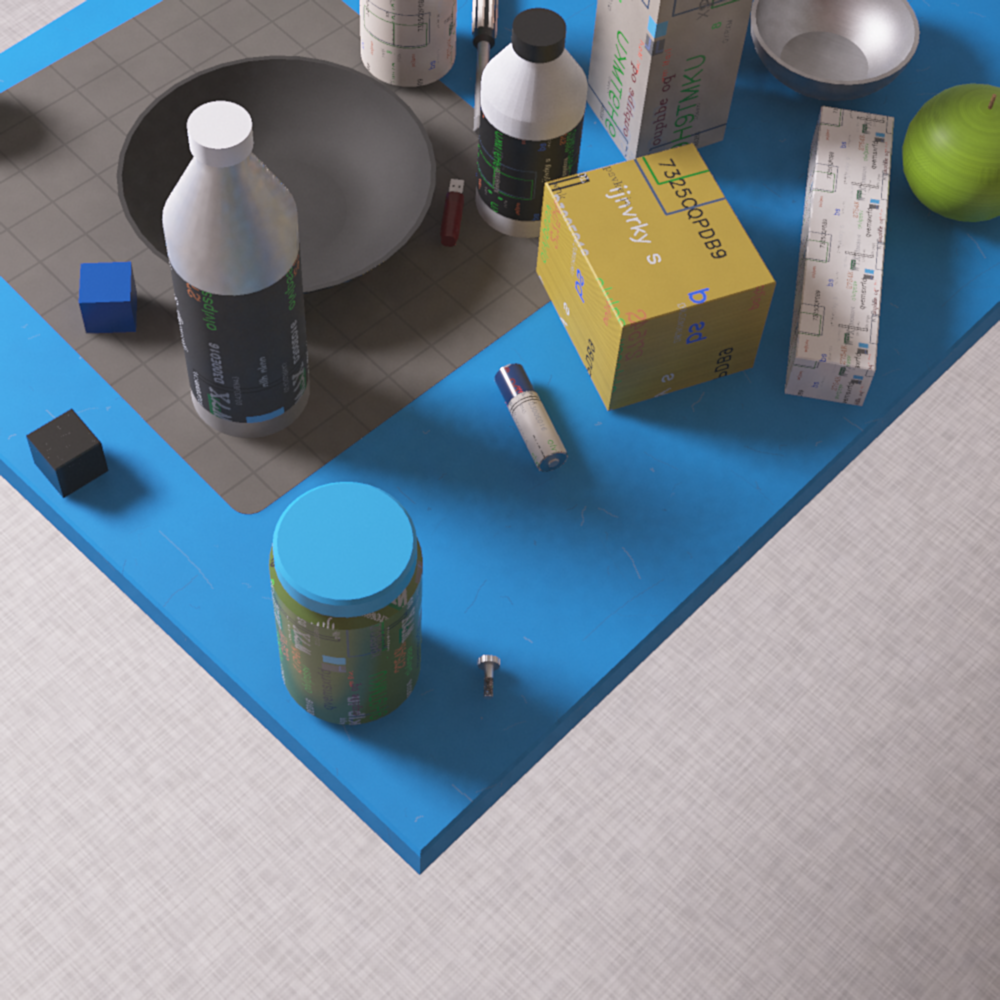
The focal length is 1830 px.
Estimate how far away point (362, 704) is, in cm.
91.1
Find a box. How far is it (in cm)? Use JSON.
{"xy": [652, 275], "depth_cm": 99.9}
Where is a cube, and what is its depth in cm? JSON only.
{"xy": [108, 297], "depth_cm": 103.7}
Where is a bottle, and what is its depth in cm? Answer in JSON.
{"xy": [237, 280], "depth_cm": 90.8}
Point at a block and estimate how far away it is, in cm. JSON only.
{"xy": [67, 453], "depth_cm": 98.0}
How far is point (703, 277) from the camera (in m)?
1.000
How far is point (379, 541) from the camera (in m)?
0.845
